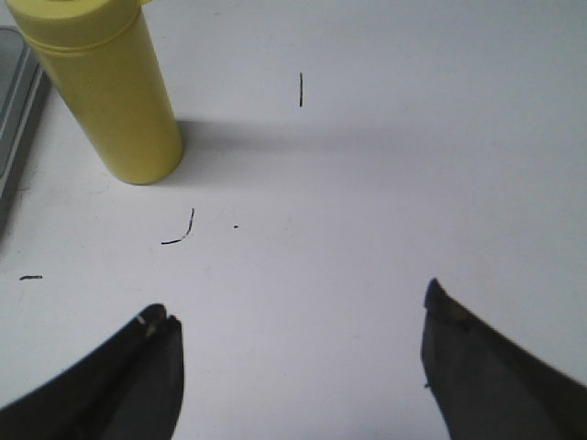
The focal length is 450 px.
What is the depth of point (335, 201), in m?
0.357
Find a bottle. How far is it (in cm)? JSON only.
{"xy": [93, 46], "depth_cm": 23.4}
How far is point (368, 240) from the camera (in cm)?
34.3
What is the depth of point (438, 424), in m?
0.288
